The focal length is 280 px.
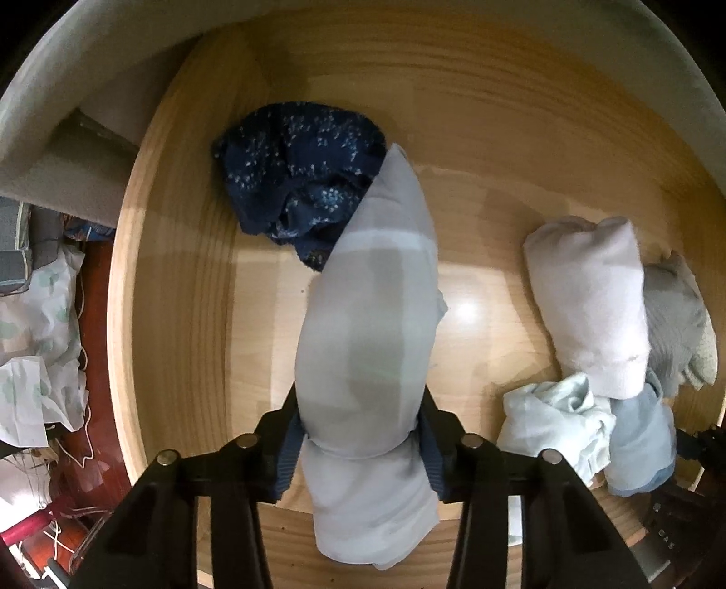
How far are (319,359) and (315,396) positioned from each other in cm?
1.4

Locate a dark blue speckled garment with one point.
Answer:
(295, 186)

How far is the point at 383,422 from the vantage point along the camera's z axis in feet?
0.294

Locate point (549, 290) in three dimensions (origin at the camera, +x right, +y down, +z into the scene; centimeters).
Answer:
(10.2, -1.2, 12.4)

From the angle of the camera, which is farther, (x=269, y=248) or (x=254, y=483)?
(x=269, y=248)

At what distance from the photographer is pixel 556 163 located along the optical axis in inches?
4.82

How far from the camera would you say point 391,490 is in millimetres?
94

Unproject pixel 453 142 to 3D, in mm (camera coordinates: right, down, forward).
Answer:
(52, -95, 128)

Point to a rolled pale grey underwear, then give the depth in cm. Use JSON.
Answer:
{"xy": [370, 317], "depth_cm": 9.0}

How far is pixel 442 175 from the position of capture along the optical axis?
13.2 centimetres

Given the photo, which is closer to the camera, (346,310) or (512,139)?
(346,310)

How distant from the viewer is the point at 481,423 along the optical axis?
5.69 inches

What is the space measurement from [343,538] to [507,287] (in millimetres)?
153

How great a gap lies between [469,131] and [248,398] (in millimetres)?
210

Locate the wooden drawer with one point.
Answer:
(182, 290)

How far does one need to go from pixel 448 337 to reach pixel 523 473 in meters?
0.088

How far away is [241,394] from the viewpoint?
0.532 ft

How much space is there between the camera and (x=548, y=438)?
0.120m

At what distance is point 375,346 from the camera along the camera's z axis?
9.0cm

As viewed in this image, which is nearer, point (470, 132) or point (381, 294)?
point (381, 294)
